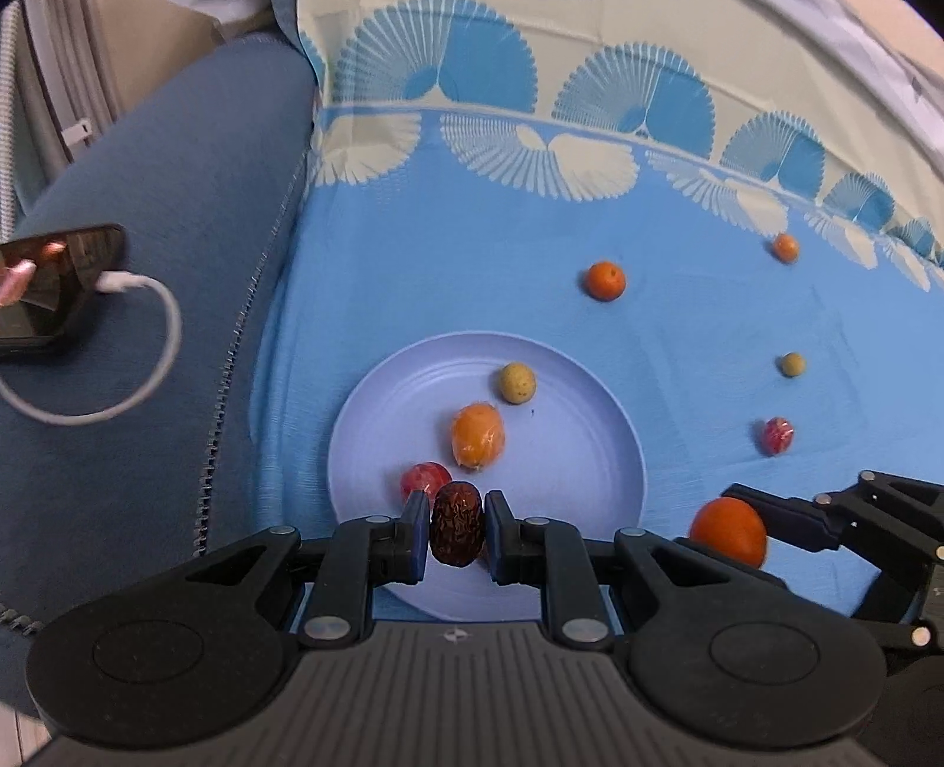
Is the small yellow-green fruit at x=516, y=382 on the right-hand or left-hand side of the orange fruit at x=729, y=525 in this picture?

left

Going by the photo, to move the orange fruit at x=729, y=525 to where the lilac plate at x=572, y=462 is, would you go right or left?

left

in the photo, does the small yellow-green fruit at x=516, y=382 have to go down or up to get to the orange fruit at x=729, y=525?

down

